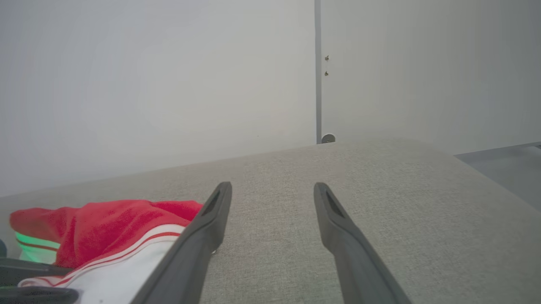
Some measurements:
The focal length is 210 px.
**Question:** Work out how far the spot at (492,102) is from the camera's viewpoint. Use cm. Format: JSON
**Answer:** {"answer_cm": 62.4}

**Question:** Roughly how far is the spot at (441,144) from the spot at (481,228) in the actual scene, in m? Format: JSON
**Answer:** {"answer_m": 0.607}

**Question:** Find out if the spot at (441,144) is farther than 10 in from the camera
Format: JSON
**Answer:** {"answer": true}

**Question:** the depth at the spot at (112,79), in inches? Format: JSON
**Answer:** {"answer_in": 18.3}

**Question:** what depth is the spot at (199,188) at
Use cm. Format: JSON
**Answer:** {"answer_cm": 30.0}

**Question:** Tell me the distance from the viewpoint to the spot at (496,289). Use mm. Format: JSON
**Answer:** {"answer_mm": 148}

